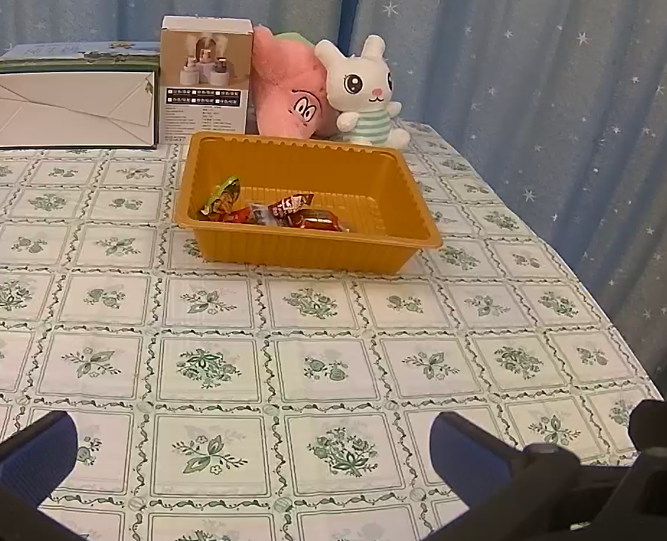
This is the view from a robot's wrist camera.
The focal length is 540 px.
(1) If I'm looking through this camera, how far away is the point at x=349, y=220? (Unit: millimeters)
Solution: 668 mm
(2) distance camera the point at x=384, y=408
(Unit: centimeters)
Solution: 43.9 cm
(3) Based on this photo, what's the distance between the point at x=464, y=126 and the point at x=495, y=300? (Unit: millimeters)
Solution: 612 mm
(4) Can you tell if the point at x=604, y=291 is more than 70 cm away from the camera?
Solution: yep
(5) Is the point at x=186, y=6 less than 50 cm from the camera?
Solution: nope
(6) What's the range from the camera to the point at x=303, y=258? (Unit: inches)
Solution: 22.1 in
